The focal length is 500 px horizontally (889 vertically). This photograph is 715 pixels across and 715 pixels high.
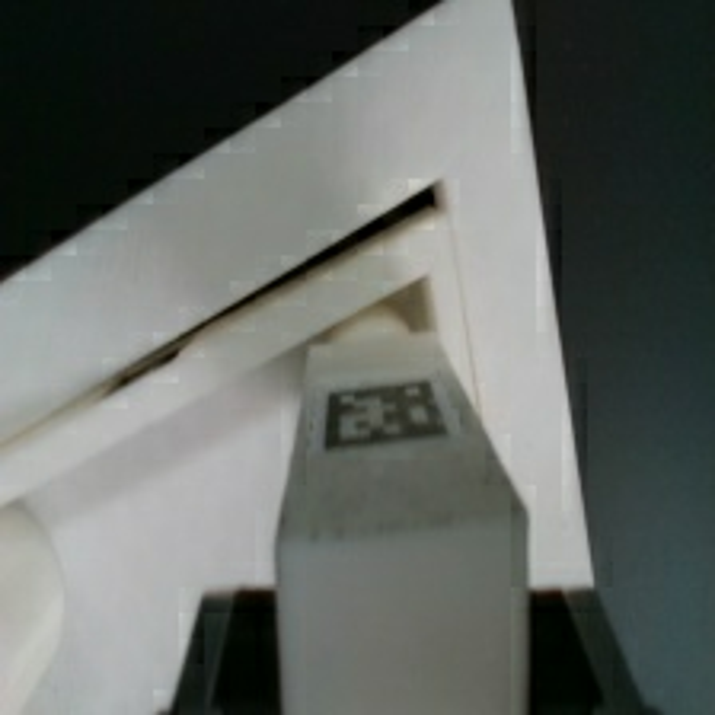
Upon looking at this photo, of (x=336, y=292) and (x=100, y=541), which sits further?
(x=100, y=541)

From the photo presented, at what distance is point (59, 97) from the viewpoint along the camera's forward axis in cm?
14.2

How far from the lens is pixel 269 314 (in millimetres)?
124

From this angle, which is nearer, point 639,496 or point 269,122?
point 269,122

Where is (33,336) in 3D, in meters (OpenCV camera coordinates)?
(-0.082, -0.002, 0.126)

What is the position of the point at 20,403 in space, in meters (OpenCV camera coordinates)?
(-0.087, 0.007, 0.128)

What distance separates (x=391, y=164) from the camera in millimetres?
120

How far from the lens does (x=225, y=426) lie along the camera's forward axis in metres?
0.156

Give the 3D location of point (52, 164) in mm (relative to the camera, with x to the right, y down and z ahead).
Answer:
(-89, -30, 145)

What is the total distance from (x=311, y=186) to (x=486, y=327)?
4.7cm

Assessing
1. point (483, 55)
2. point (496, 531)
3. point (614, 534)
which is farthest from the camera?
point (614, 534)

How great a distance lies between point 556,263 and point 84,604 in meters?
0.160

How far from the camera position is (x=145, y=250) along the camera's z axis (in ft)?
0.403

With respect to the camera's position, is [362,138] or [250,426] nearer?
[362,138]

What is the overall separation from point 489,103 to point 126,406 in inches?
3.88

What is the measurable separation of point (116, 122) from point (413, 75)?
0.086m

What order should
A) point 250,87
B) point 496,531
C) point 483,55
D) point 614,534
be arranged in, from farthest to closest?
point 614,534, point 250,87, point 483,55, point 496,531

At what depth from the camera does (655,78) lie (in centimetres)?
14.2

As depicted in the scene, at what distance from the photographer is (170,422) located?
15.6 centimetres

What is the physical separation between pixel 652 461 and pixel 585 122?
0.211 ft

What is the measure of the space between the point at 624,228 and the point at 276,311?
0.102m

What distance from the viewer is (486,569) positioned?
0.062 m

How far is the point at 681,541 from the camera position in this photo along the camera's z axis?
0.536 ft
